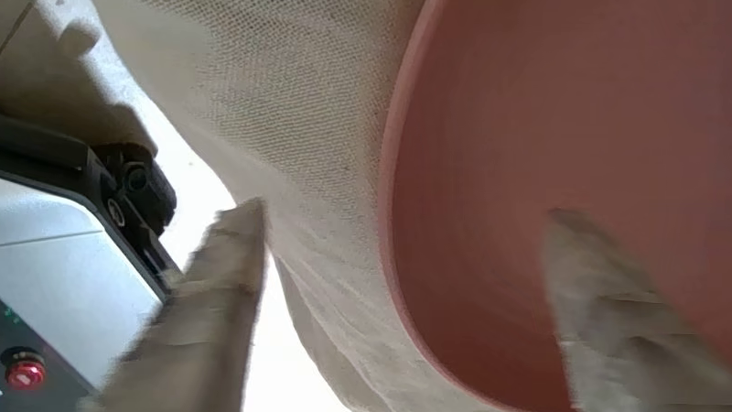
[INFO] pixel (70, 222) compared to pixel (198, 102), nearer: Pixel (198, 102)
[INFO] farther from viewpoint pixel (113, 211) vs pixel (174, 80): Pixel (113, 211)
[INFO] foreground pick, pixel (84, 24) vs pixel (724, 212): Pixel (724, 212)
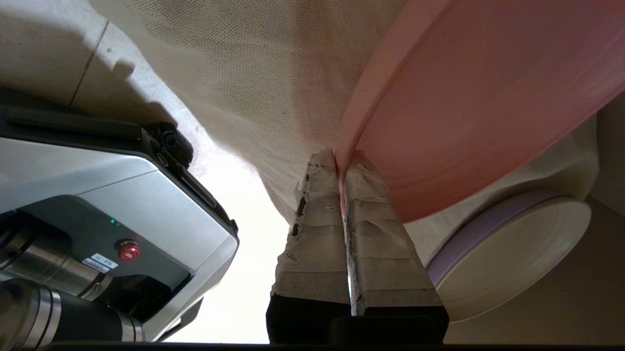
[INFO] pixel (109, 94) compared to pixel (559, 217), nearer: Pixel (559, 217)
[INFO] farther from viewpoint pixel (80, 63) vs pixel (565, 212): Pixel (80, 63)
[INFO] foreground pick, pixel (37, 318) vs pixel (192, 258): Pixel (37, 318)
